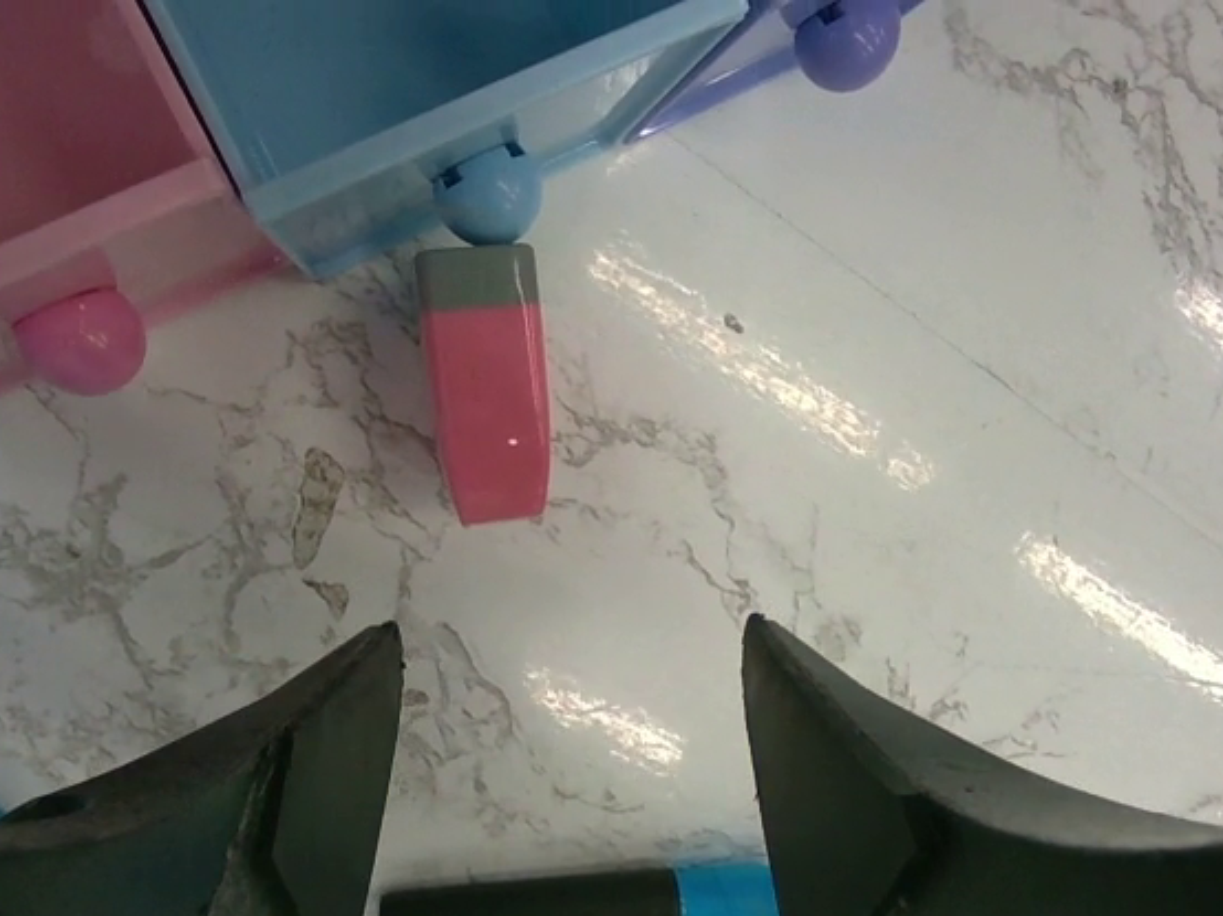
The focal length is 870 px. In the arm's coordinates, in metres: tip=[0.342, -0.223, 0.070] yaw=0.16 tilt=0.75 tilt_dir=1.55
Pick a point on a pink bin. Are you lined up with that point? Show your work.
Pink bin: at (29, 131)
Where the gripper would land, going straight down: (533, 578)
Offset right in the picture ≈ -0.099 m
Offset up in the picture ≈ 0.095 m
Picture right, in the arm's axes = (cos(yaw), sin(yaw)) = (cos(0.16), sin(0.16)) = (0.987, 0.159)
Picture up, in the arm's axes = (-sin(yaw), cos(yaw)) = (-0.159, 0.987)
Move = offset right × picture right + offset up × picture up = -0.099 × (0.987, 0.159) + 0.095 × (-0.159, 0.987) = (-0.113, 0.078) m
Target = tip + move = (0.342, -0.223) + (-0.113, 0.078) = (0.229, -0.145) m
Length of the move = √((-0.113)² + 0.078²) = 0.137 m
Lined up (within 0.02 m)? 0.137 ≥ 0.02, so no
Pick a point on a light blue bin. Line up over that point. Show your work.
Light blue bin: at (338, 104)
Where the gripper would land, going straight down: (533, 578)
Offset right in the picture ≈ -0.040 m
Offset up in the picture ≈ 0.103 m
Picture right, in the arm's axes = (cos(yaw), sin(yaw)) = (cos(0.16), sin(0.16)) = (0.987, 0.159)
Picture up, in the arm's axes = (-sin(yaw), cos(yaw)) = (-0.159, 0.987)
Move = offset right × picture right + offset up × picture up = -0.040 × (0.987, 0.159) + 0.103 × (-0.159, 0.987) = (-0.056, 0.095) m
Target = tip + move = (0.342, -0.223) + (-0.056, 0.095) = (0.286, -0.128) m
Length of the move = √((-0.056)² + 0.095²) = 0.110 m
Already lined up (within 0.02 m)? 0.110 ≥ 0.02, so no
